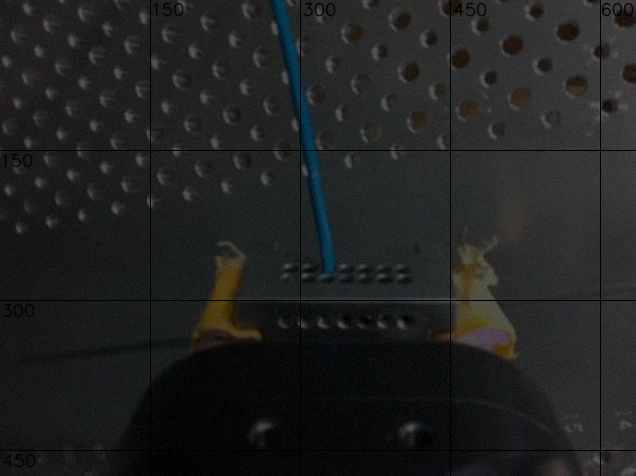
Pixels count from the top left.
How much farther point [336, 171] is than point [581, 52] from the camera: 3.8 centimeters.
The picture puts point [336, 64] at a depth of 25.0 centimeters.
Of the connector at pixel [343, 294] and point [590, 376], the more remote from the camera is point [590, 376].
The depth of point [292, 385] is 7.9 centimeters.
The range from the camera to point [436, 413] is 7.4 centimeters.
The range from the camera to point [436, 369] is 8.0 centimeters.
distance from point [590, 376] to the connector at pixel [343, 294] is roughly 17.0 centimeters
